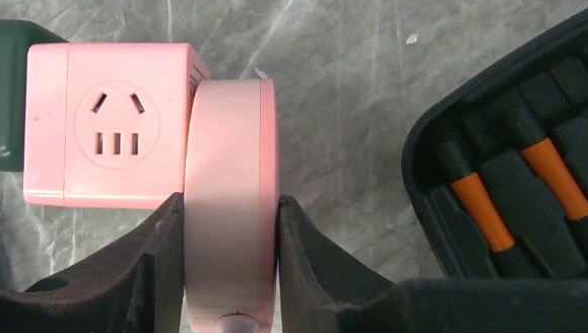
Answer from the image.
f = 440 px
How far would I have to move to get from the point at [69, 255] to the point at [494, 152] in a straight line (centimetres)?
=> 23.7 cm
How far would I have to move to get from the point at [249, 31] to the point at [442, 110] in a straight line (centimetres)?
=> 11.2 cm
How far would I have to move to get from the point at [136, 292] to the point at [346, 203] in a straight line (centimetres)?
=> 15.4 cm
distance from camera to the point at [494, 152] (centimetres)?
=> 18.9 cm
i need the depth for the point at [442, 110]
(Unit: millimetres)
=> 181 mm
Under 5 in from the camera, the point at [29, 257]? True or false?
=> false
